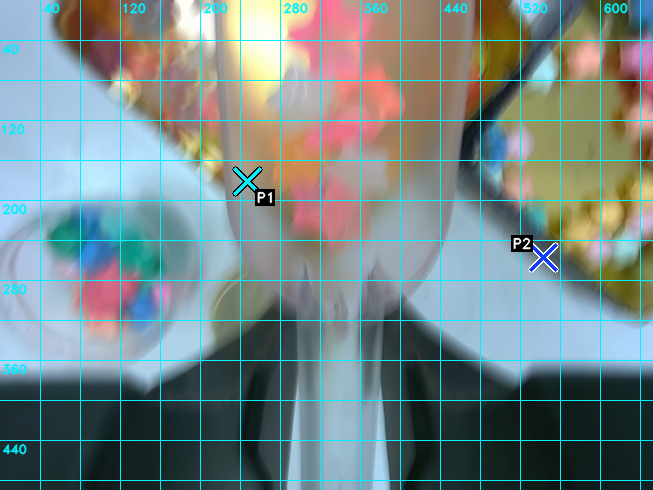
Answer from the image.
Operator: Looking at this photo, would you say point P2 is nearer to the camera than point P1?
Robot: No
